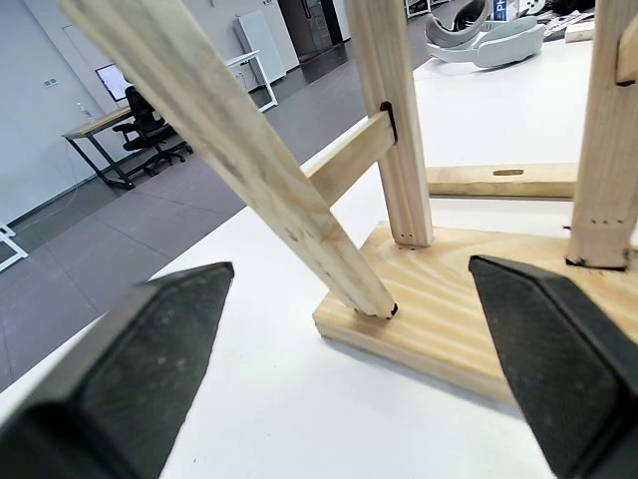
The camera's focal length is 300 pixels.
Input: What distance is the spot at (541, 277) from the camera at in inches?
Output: I'd estimate 2.7 inches.
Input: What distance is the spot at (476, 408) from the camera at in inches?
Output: I'd estimate 6.9 inches.
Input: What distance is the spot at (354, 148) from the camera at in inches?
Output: I'd estimate 7.0 inches.
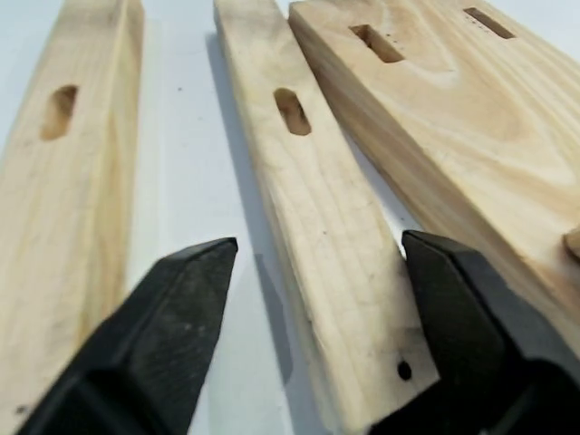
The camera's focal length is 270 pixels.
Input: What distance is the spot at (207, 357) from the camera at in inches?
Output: I'd estimate 2.9 inches.
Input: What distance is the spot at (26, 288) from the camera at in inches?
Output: I'd estimate 2.9 inches.
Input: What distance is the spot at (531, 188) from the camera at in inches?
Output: I'd estimate 4.1 inches.
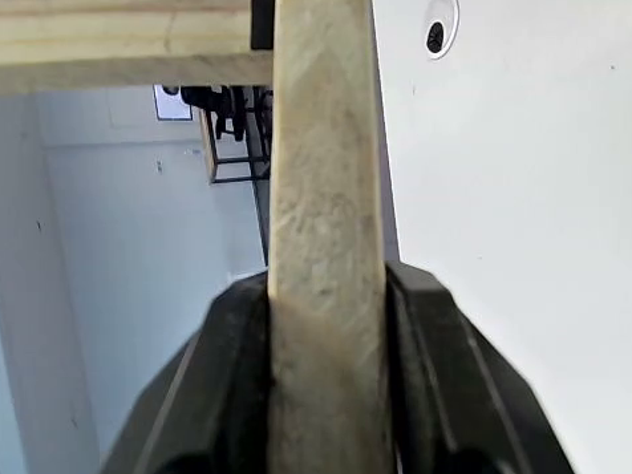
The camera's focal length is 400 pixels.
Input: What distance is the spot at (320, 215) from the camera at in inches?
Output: I'd estimate 3.0 inches.
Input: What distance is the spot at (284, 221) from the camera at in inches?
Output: I'd estimate 3.0 inches.
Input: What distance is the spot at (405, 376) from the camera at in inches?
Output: I'd estimate 2.5 inches.
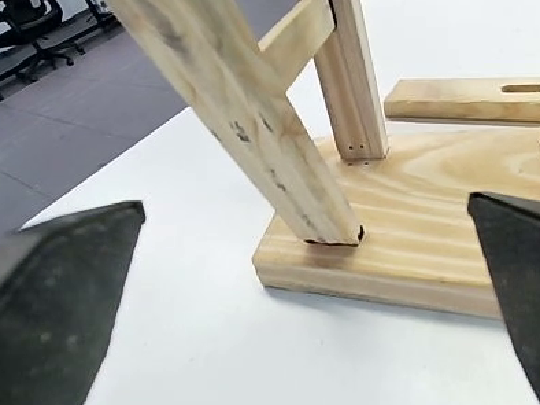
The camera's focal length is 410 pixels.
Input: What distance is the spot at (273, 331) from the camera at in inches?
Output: I'd estimate 9.6 inches.
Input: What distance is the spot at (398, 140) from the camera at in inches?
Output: I'd estimate 11.3 inches.
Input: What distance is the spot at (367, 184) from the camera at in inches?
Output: I'd estimate 10.3 inches.
